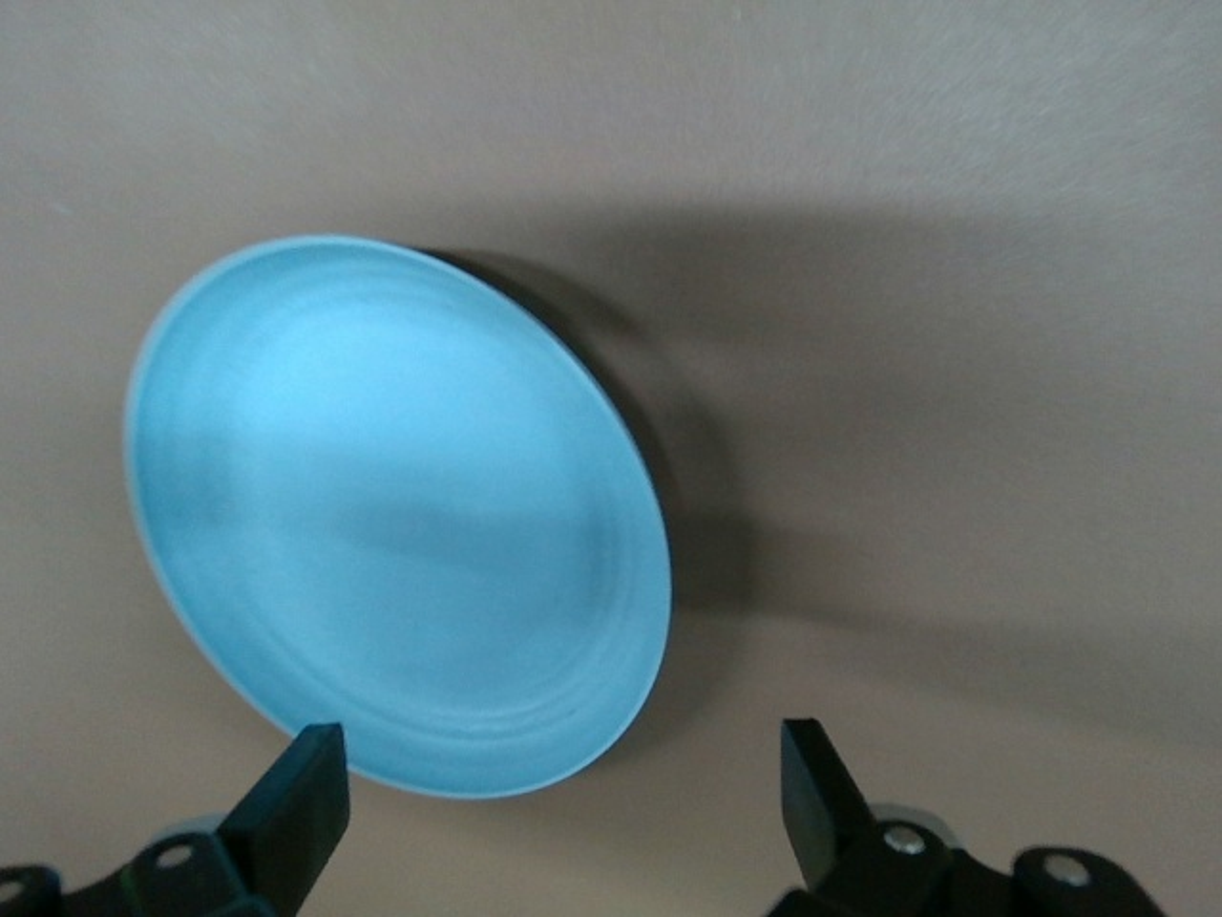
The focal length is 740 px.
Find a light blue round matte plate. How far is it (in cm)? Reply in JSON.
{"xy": [396, 505], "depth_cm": 26.2}
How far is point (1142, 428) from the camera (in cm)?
18.6
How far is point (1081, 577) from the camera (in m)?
0.203
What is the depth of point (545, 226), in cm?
21.4
